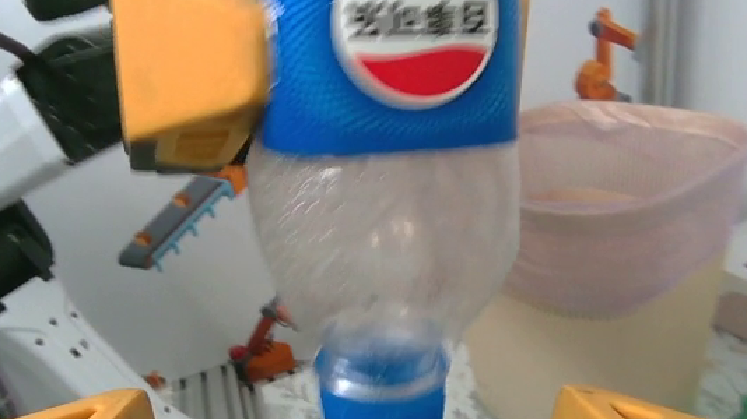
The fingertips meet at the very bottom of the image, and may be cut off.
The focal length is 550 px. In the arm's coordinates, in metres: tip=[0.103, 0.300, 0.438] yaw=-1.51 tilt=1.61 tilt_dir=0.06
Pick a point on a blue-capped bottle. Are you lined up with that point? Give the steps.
Blue-capped bottle: pixel (383, 171)
Going straight down, the gripper lands: below the image
Gap right in the image ≈ 0.013 m
Gap up in the image ≈ 0.013 m
Image right, in the arm's axes = (cos(yaw), sin(yaw)) = (cos(-1.51), sin(-1.51)) = (0.061, -0.998)
Image up, in the arm's axes = (-sin(yaw), cos(yaw)) = (0.998, 0.061)
Move = gap right × image right + gap up × image up = 0.013 × (0.061, -0.998) + 0.013 × (0.998, 0.061) = (0.014, -0.012) m
Target = tip + move = (0.103, 0.300) + (0.014, -0.012) = (0.117, 0.288) m
Distance to move = √(0.014² + (-0.012)²) = 0.018 m
Lined up (within 0.02 m)? 0.018 < 0.02, so yes
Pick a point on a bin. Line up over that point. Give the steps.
Bin: pixel (605, 306)
Going straight down, the gripper lands: below the image
Gap right in the image ≈ 0.157 m
Gap up in the image ≈ 0.279 m
Image right, in the arm's axes = (cos(yaw), sin(yaw)) = (cos(-1.51), sin(-1.51)) = (0.061, -0.998)
Image up, in the arm's axes = (-sin(yaw), cos(yaw)) = (0.998, 0.061)
Move = gap right × image right + gap up × image up = 0.157 × (0.061, -0.998) + 0.279 × (0.998, 0.061) = (0.288, -0.140) m
Target = tip + move = (0.103, 0.300) + (0.288, -0.140) = (0.391, 0.160) m
Distance to move = √(0.288² + (-0.140)²) = 0.320 m
Lined up before the move (within 0.02 m)? 0.320 ≥ 0.02, so no
